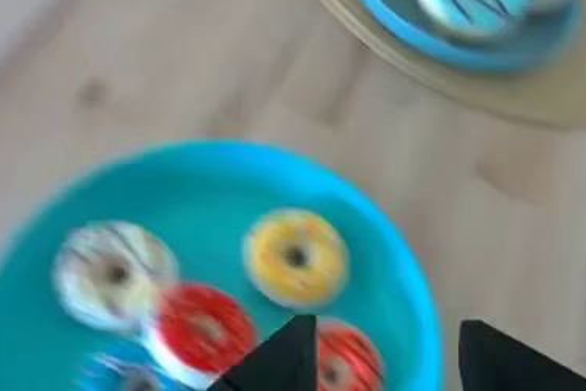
Prompt: What forward distance along the gripper's axis separates the fingertips from the yellow sprinkled donut near <293, 245>?
a) 137 mm
b) 68 mm
c) 48 mm
d) 96 mm
Response: a

Prompt: For alignment with the yellow sprinkled donut near <293, 245>, is a rightward move of the end effector required?
a) Yes
b) No
Response: b

